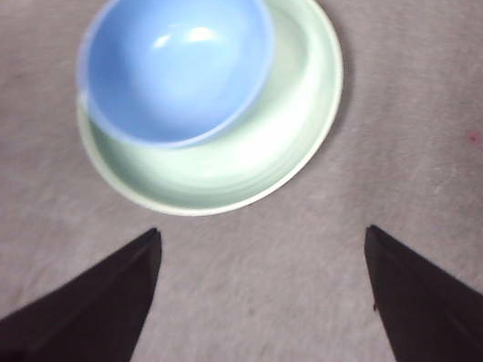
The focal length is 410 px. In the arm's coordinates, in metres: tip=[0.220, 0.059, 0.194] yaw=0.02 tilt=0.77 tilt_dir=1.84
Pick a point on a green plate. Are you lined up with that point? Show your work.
Green plate: pixel (220, 175)
Spot straight below the gripper: (318, 274)
Error right in the picture ≈ -0.070 m
Error up in the picture ≈ 0.070 m
Picture right, in the arm's axes = (cos(yaw), sin(yaw)) = (cos(0.02), sin(0.02)) = (1.000, 0.020)
Picture up, in the arm's axes = (-sin(yaw), cos(yaw)) = (-0.020, 1.000)
Move = error right * picture right + error up * picture up = -0.070 * (1.000, 0.020) + 0.070 * (-0.020, 1.000) = (-0.071, 0.069) m
Goal = tip + move = (0.220, 0.059) + (-0.071, 0.069) = (0.149, 0.128) m
Distance to move = sqrt((-0.071)^2 + 0.069^2) = 0.099 m
Lined up (within 0.02 m)? 0.099 >= 0.02, so no
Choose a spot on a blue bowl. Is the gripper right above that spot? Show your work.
Blue bowl: pixel (175, 56)
Spot straight below the gripper: (318, 274)
Error right in the picture ≈ -0.113 m
Error up in the picture ≈ 0.175 m
Picture right, in the arm's axes = (cos(yaw), sin(yaw)) = (cos(0.02), sin(0.02)) = (1.000, 0.020)
Picture up, in the arm's axes = (-sin(yaw), cos(yaw)) = (-0.020, 1.000)
Move = error right * picture right + error up * picture up = -0.113 * (1.000, 0.020) + 0.175 * (-0.020, 1.000) = (-0.117, 0.173) m
Goal = tip + move = (0.220, 0.059) + (-0.117, 0.173) = (0.103, 0.232) m
Distance to move = sqrt((-0.117)^2 + 0.173^2) = 0.209 m
Lined up (within 0.02 m)? 0.209 >= 0.02, so no
